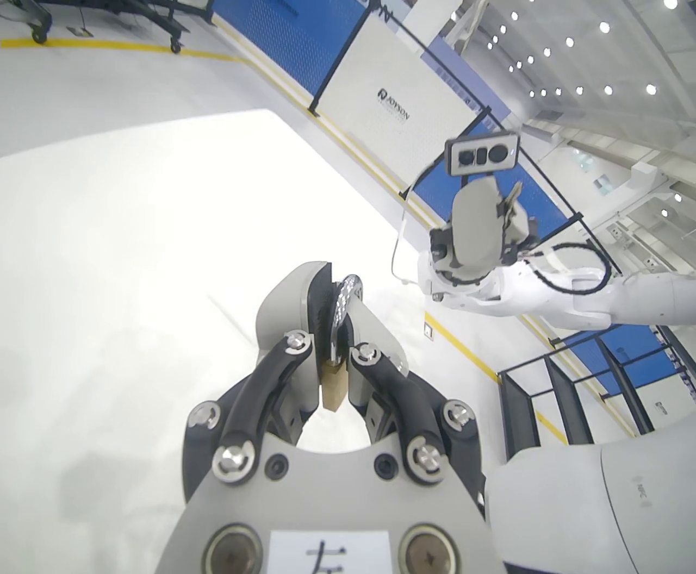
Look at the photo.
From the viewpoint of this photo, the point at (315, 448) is 27.8cm away.
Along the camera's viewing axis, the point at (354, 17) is 229.2cm out.
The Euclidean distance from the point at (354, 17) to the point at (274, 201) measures 303.5cm.
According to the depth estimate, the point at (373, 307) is 47.5cm from the camera.
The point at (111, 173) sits 29.2cm from the camera.
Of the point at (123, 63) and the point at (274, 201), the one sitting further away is the point at (123, 63).
